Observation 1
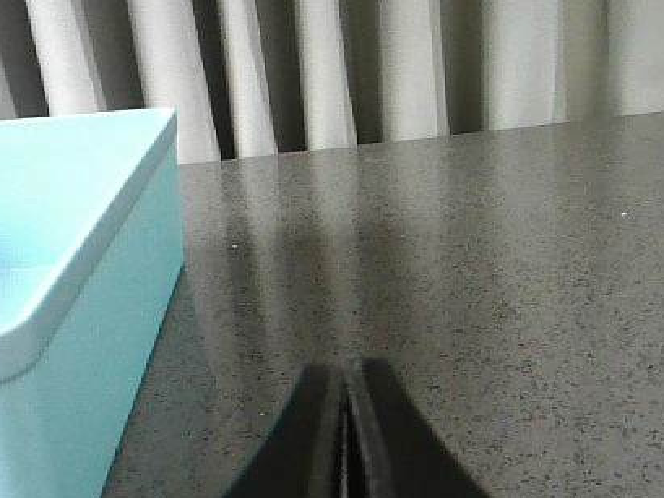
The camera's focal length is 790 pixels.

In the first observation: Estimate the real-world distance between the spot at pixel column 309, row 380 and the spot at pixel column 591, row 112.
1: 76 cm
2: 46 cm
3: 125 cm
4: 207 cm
1

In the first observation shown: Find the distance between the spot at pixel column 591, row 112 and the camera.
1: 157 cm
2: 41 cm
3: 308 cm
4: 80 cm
4

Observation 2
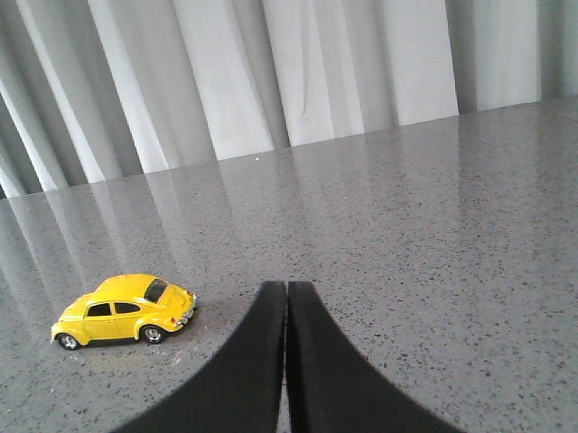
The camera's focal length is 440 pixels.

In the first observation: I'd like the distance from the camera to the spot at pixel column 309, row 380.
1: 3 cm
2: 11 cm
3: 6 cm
2

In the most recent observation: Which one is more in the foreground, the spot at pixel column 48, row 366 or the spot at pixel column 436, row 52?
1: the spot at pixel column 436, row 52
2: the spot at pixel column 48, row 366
2

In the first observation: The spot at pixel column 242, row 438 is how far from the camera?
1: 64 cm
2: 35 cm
2

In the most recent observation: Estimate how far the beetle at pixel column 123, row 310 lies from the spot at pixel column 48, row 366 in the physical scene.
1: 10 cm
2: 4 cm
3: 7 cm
3

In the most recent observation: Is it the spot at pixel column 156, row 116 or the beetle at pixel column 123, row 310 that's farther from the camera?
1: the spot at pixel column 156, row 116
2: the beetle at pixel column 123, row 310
1

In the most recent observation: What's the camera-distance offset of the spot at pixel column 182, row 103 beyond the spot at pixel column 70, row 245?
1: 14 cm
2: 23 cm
2

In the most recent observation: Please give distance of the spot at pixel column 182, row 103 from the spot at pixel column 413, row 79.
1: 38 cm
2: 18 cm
1

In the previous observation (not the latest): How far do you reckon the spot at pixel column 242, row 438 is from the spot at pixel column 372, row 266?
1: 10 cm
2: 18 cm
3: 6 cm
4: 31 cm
2

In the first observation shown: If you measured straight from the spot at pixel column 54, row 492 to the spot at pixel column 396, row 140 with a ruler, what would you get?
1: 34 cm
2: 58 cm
2

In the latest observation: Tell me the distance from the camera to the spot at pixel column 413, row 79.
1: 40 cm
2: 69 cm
2

